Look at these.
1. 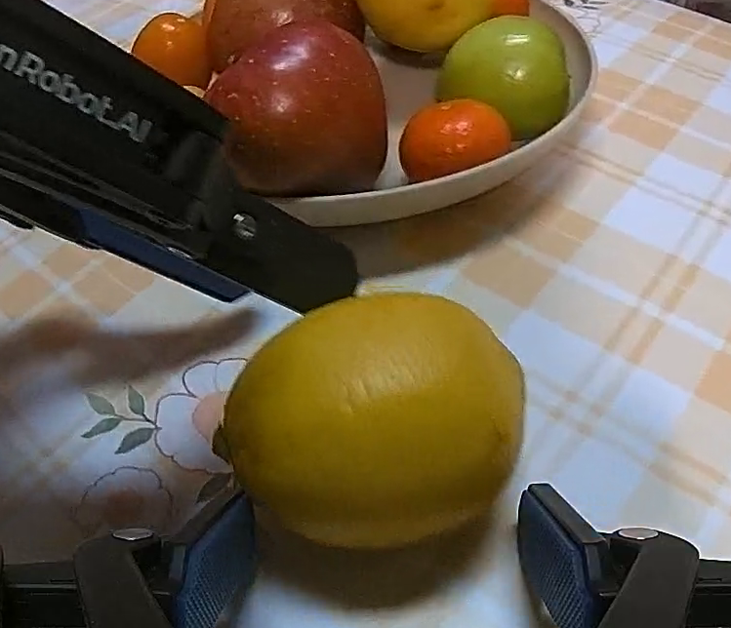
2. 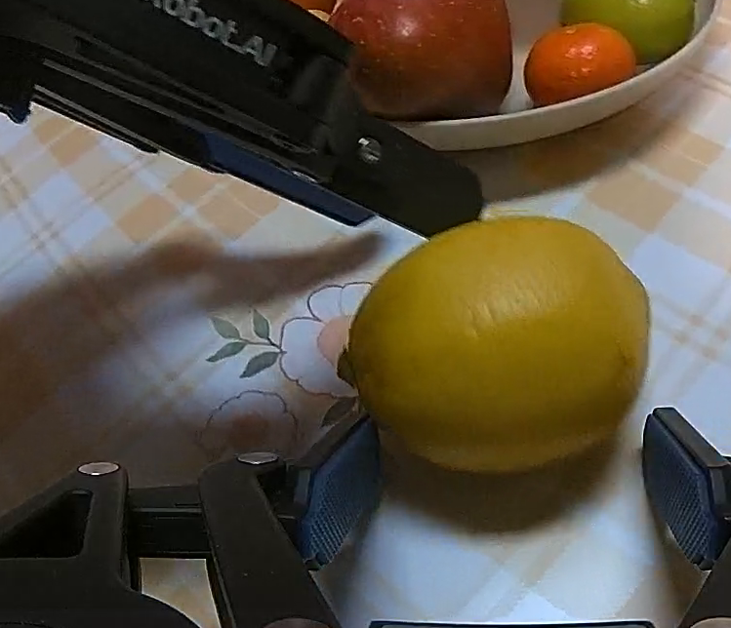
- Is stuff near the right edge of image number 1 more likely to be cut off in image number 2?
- Yes.
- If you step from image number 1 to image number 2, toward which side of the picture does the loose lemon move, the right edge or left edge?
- Right edge.
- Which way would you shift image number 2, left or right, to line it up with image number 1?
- Left.
